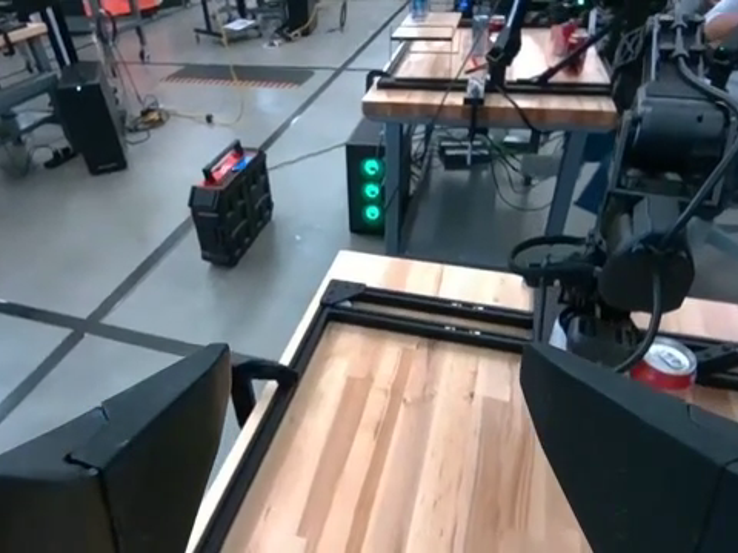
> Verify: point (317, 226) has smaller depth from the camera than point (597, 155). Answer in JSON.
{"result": false}
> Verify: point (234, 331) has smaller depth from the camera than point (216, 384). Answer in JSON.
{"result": false}
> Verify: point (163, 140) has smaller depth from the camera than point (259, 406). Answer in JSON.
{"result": false}
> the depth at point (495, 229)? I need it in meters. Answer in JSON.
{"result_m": 2.32}
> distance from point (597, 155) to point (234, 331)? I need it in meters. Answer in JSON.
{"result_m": 1.44}
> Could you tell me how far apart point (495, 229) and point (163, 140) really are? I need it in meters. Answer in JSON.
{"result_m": 2.52}
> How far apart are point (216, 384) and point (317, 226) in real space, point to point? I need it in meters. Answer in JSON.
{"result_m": 2.51}
